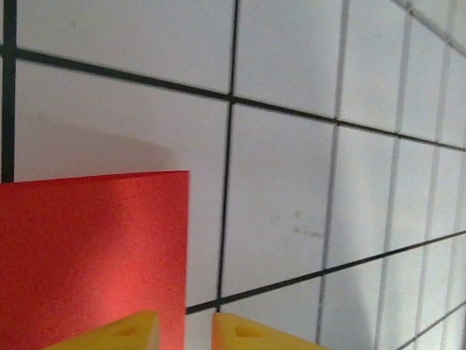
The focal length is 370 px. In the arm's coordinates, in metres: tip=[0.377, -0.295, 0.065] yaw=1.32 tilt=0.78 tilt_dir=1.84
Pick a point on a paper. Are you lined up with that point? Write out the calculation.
Paper: at (41, 268)
Going straight down, the gripper lands at: (110, 289)
Gap right in the image ≈ -0.023 m
Gap up in the image ≈ 0.012 m
Image right, in the arm's axes = (cos(yaw), sin(yaw)) = (cos(1.32), sin(1.32)) = (0.248, 0.969)
Image up, in the arm's axes = (-sin(yaw), cos(yaw)) = (-0.969, 0.248)
Move = gap right * image right + gap up * image up = -0.023 * (0.248, 0.969) + 0.012 * (-0.969, 0.248) = (-0.017, -0.019) m
New position = tip + move = (0.377, -0.295) + (-0.017, -0.019) = (0.360, -0.314) m
Distance to move = sqrt((-0.017)^2 + (-0.019)^2) = 0.025 m
Lined up (within 0.02 m)? 0.025 >= 0.02, so no
